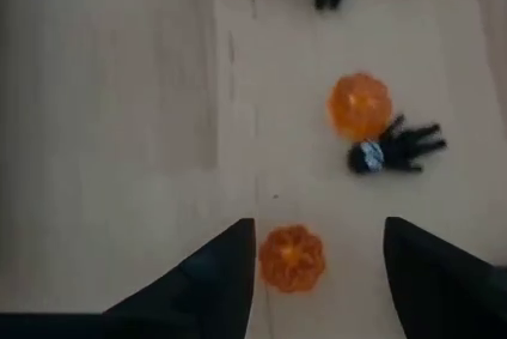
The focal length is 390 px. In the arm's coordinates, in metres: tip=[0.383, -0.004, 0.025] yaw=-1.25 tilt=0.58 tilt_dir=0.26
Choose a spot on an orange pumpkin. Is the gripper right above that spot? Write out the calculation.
Orange pumpkin: at (291, 258)
Where the gripper would land: (310, 238)
Error right in the picture: about -0.007 m
Error up in the picture: about -0.007 m
Picture right, in the arm's axes = (cos(yaw), sin(yaw)) = (cos(-1.25), sin(-1.25)) = (0.315, -0.949)
Picture up, in the arm's axes = (-sin(yaw), cos(yaw)) = (0.949, 0.315)
Move = error right * picture right + error up * picture up = -0.007 * (0.315, -0.949) + (-0.007) * (0.949, 0.315) = (-0.009, 0.004) m
Target = tip + move = (0.383, -0.004) + (-0.009, 0.004) = (0.374, 0.000) m
Length of the move = sqrt((-0.009)^2 + 0.004^2) = 0.010 m
Lined up (within 0.02 m)? 0.010 < 0.02, so yes
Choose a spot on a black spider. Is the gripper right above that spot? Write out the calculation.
Black spider: at (398, 149)
Where the gripper would land: (310, 238)
Error right in the picture: about 0.031 m
Error up in the picture: about 0.030 m
Picture right, in the arm's axes = (cos(yaw), sin(yaw)) = (cos(-1.25), sin(-1.25)) = (0.315, -0.949)
Picture up, in the arm's axes = (-sin(yaw), cos(yaw)) = (0.949, 0.315)
Move = error right * picture right + error up * picture up = 0.031 * (0.315, -0.949) + 0.030 * (0.949, 0.315) = (0.038, -0.020) m
Target = tip + move = (0.383, -0.004) + (0.038, -0.020) = (0.421, -0.024) m
Length of the move = sqrt(0.038^2 + (-0.020)^2) = 0.043 m
Lined up (within 0.02 m)? 0.043 >= 0.02, so no
